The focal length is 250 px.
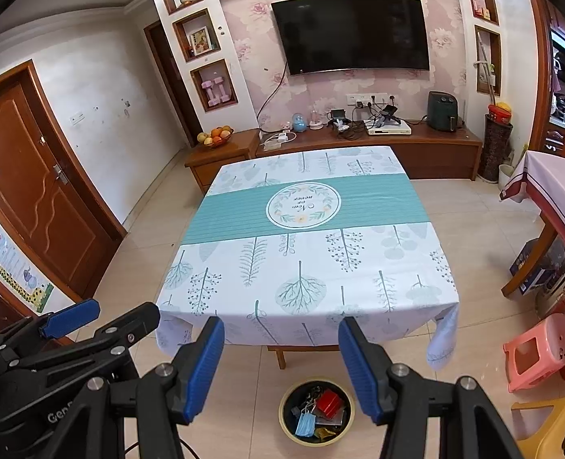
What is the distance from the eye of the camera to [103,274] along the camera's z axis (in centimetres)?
177.6

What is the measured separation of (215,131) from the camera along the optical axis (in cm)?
167.4

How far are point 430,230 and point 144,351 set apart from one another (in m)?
1.49

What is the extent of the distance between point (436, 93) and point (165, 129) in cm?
314.7

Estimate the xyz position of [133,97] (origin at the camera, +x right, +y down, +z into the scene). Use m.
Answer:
(-1.760, -1.648, 2.266)

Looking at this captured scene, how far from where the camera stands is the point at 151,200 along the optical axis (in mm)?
2522

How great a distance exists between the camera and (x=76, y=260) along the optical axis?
166.0 centimetres

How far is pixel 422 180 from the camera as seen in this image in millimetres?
1727

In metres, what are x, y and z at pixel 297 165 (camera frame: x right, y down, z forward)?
(0.053, -0.226, 0.850)

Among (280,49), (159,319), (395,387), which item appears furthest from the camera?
(280,49)

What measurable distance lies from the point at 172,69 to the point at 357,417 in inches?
158.19

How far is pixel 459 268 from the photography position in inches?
43.72

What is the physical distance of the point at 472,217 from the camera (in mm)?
1349

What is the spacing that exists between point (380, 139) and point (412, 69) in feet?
2.48

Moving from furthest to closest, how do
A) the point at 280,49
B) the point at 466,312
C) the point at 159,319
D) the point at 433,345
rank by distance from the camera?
the point at 280,49, the point at 466,312, the point at 433,345, the point at 159,319

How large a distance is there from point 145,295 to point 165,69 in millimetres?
3068

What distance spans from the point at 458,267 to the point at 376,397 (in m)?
1.42

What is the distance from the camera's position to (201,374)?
8.4 cm

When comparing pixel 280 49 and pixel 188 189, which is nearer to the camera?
pixel 280 49

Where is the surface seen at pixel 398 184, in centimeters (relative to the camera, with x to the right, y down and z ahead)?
(33.8, -13.9, 66.5)

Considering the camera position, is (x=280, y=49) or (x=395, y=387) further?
(x=280, y=49)

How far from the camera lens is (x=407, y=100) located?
1667mm
